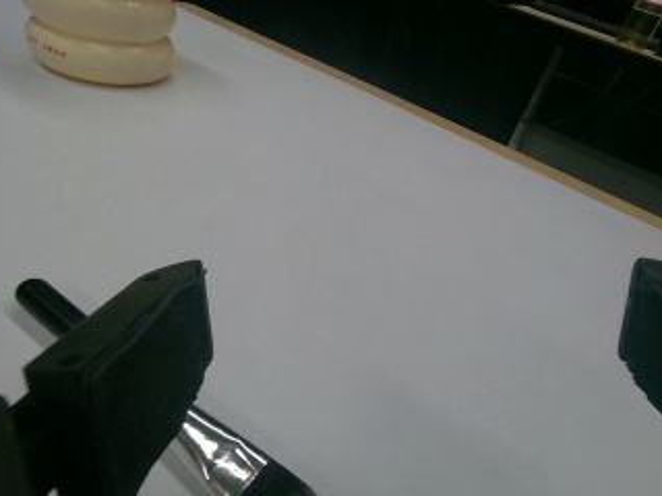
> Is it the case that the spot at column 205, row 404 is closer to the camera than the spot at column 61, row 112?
yes
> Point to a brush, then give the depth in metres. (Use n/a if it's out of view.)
column 46, row 300, 0.176 metres
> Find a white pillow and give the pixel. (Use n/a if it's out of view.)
n/a
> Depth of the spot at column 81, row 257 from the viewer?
0.211 metres
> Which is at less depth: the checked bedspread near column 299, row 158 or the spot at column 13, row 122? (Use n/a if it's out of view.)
n/a
